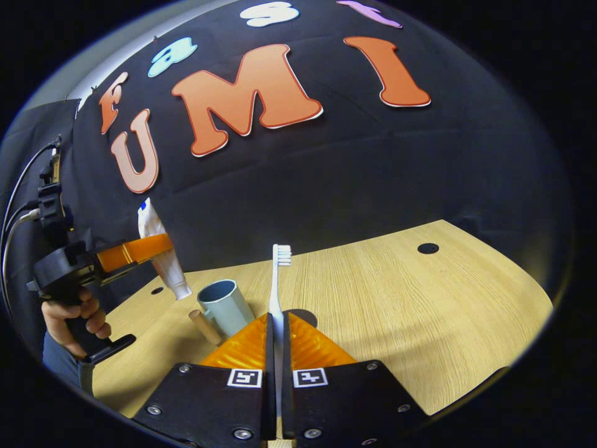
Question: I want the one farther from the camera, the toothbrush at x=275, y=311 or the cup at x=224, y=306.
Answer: cup

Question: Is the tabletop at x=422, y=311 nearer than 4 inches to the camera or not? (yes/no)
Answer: No

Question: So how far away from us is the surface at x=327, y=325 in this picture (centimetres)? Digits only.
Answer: 26.1

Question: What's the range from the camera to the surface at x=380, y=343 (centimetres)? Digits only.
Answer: 19.7

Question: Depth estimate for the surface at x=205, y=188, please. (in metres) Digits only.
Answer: 0.493

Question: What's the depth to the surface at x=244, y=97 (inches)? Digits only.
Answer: 14.4

